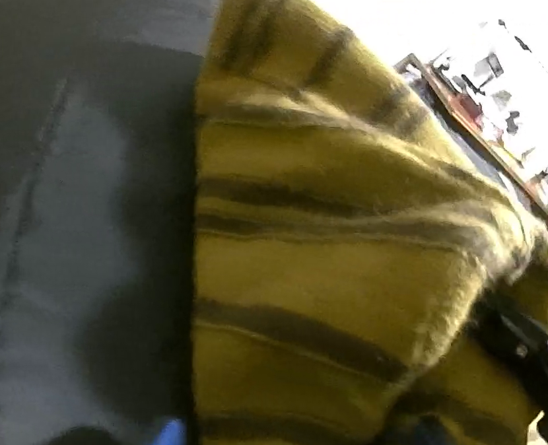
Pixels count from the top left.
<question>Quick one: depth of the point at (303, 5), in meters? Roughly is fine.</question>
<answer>Depth: 0.19 meters.</answer>
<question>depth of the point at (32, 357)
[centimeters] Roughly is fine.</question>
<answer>Depth: 12 centimeters.</answer>
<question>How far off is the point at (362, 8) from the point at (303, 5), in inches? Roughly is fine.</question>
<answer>It's about 66 inches.</answer>
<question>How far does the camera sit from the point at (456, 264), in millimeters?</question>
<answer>Looks like 101 millimeters.</answer>
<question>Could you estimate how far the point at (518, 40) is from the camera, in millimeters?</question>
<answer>About 1618 millimeters.</answer>
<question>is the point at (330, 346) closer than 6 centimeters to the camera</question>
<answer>No.</answer>
